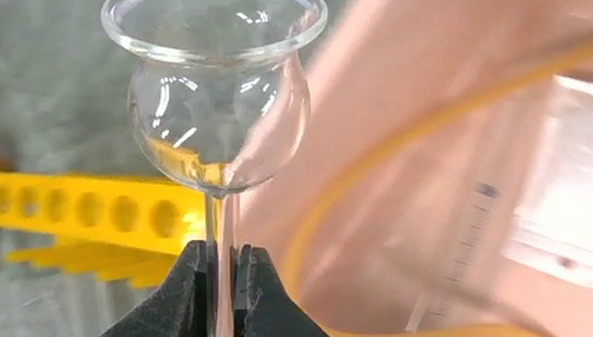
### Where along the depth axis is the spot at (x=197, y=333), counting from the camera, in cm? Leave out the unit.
9.0

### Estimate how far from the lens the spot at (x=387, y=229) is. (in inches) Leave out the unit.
14.0

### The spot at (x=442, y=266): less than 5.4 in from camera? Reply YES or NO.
NO

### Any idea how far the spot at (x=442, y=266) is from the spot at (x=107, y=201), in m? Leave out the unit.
0.200

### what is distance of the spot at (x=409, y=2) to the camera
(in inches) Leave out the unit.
9.0

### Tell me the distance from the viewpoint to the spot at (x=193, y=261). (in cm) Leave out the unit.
12.8

